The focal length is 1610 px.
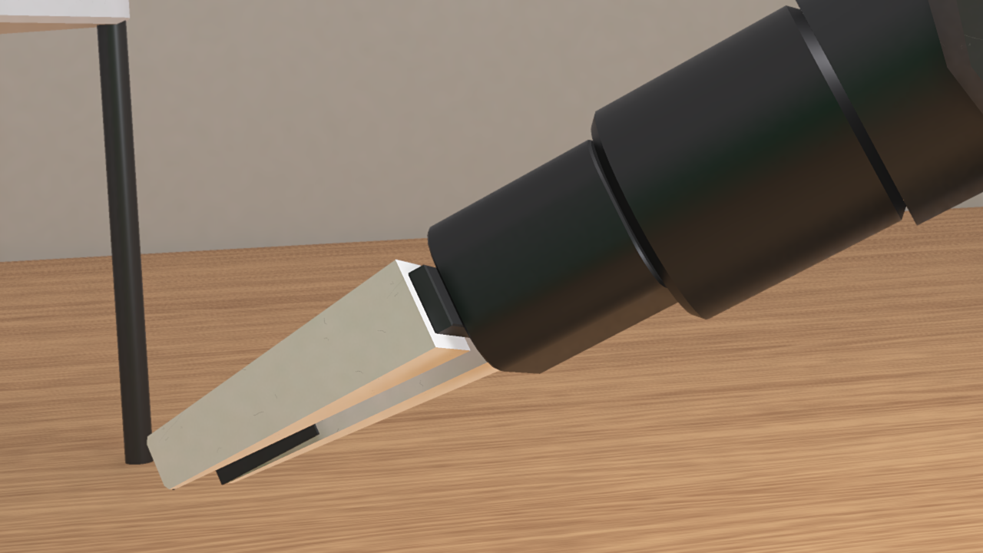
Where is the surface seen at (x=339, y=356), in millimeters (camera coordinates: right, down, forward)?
(-44, 23, 461)

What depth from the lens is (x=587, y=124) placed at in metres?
3.891

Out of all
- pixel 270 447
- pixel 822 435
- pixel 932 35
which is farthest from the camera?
pixel 822 435

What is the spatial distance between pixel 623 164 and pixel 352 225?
11.067ft

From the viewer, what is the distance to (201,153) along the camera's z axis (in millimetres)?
3708

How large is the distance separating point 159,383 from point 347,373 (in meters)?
1.622

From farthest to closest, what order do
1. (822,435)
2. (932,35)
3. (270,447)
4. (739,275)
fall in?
1. (822,435)
2. (270,447)
3. (739,275)
4. (932,35)

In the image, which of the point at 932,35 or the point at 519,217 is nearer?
the point at 932,35

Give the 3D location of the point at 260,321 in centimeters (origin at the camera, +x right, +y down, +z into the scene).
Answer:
(-36.5, 7.1, 255.1)

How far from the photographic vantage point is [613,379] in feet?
6.390

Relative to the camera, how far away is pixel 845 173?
434 mm

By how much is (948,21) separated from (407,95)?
3.420m

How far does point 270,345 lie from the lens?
2.308 meters

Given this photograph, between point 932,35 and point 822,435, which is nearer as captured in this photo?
point 932,35

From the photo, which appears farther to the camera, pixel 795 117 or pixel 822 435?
pixel 822 435

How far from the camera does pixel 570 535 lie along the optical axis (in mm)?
1289

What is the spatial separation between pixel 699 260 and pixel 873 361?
1620 millimetres

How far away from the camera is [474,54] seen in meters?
3.815

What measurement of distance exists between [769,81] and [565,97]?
11.346 feet

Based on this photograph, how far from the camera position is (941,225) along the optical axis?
3687 mm

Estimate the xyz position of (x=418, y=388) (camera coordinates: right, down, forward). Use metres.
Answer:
(-0.023, 0.036, 0.514)

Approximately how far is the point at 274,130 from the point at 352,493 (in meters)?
2.380

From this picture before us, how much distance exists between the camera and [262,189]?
3.746 m
